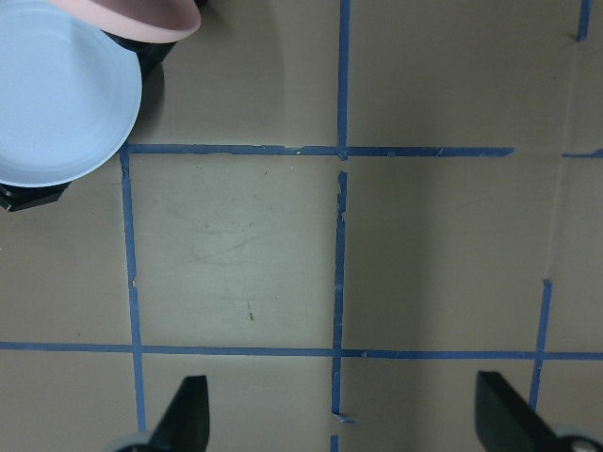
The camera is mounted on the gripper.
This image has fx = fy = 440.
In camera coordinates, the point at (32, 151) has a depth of forty-four centimetres.
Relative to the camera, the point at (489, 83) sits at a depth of forty-six centimetres.
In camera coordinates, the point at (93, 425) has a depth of fifty-five centimetres.
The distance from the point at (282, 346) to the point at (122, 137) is twenty-nine centimetres.
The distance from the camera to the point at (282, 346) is fifty-three centimetres.
